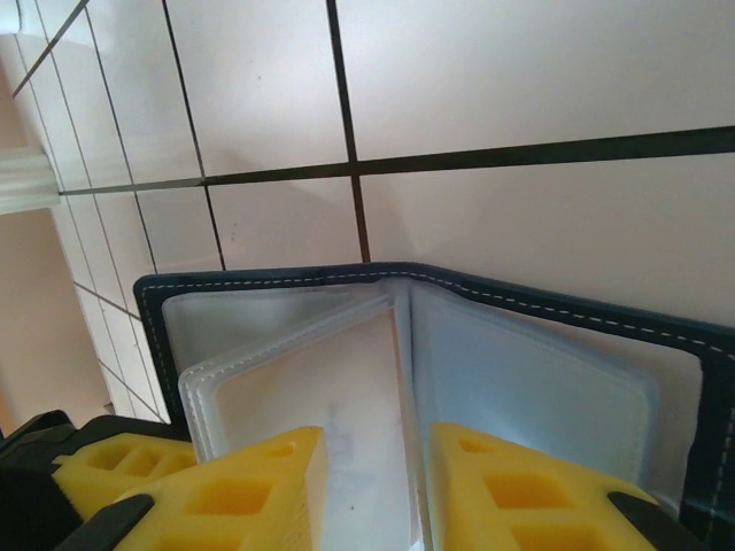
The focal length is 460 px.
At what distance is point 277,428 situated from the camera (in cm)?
10.6

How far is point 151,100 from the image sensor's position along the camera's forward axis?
0.714 ft

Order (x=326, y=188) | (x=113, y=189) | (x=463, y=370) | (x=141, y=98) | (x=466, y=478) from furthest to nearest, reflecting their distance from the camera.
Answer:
(x=113, y=189) → (x=141, y=98) → (x=326, y=188) → (x=463, y=370) → (x=466, y=478)

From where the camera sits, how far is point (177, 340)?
5.52 inches

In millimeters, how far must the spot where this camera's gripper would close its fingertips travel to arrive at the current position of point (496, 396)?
38

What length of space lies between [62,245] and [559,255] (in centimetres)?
56.3

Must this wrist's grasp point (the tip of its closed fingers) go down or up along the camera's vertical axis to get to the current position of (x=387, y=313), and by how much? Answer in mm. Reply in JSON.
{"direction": "up", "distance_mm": 25}

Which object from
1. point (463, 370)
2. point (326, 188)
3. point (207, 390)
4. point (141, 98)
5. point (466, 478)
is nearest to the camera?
point (466, 478)

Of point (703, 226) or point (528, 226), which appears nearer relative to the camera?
point (703, 226)

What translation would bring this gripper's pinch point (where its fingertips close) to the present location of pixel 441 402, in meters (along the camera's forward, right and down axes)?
(0.036, 0.019, 0.000)

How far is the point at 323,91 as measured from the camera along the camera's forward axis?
129 millimetres

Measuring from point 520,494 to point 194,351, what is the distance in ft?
0.343

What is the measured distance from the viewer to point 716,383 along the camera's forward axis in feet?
0.256

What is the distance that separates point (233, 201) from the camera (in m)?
0.186

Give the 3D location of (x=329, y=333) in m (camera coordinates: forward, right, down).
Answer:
(0.110, -0.009, 0.013)

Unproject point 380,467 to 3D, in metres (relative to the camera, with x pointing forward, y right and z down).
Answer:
(0.131, 0.004, 0.054)

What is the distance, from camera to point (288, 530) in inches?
2.38

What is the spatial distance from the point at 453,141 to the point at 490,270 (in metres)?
0.031

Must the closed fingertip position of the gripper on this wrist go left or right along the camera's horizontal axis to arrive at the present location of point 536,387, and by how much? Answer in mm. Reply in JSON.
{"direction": "right", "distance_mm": 37}

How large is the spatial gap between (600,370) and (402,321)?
0.050 meters

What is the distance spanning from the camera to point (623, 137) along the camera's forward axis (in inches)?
3.09

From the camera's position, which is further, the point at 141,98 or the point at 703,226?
the point at 141,98

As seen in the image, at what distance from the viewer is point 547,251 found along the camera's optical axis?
9.5 centimetres

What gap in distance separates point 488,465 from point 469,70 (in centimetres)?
7.7

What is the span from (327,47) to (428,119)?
4.0 cm

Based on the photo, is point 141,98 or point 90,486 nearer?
point 90,486

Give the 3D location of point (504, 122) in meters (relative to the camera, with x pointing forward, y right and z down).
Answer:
(0.093, 0.028, -0.033)
